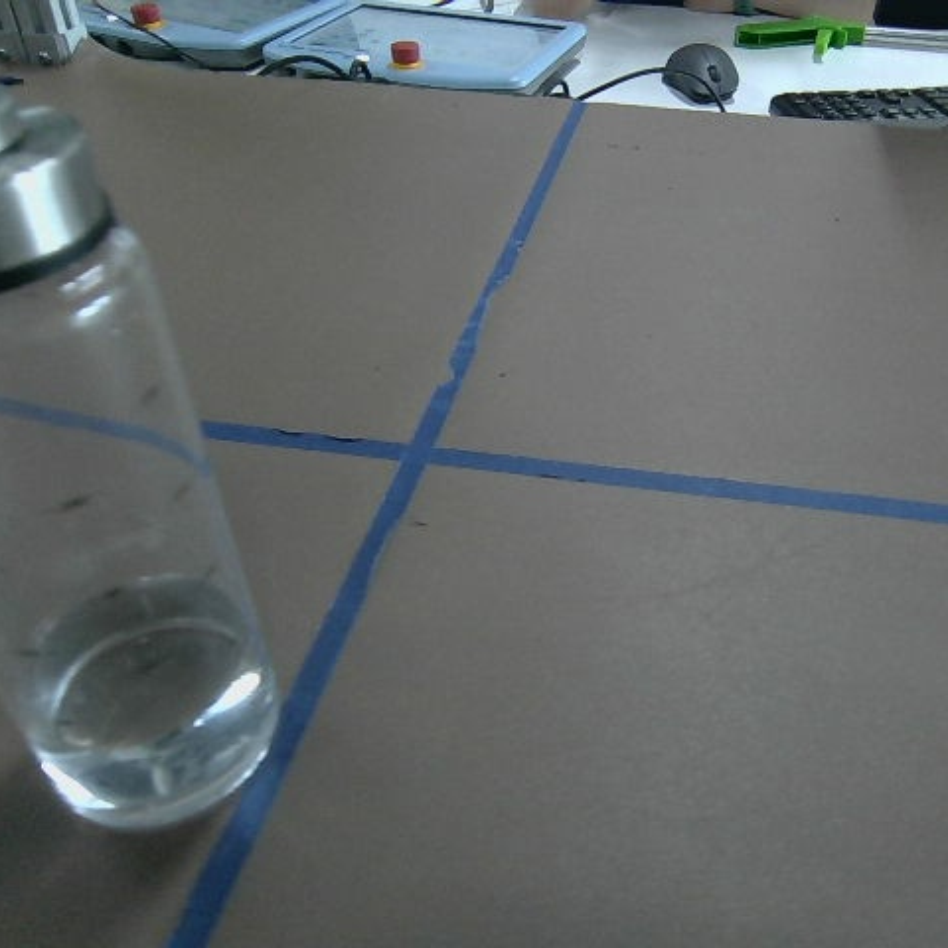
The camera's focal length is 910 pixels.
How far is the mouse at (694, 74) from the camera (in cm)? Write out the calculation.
True span: about 7.6 cm
Edges: (664, 74), (737, 74)
Span in the image = 737 - 664 = 73 px
Distance = focal length * true span / span in the image = 910 * 7.6 / 73 = 94.7 cm
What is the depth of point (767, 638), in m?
0.292
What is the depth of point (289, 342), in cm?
41.1
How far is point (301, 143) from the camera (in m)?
0.584
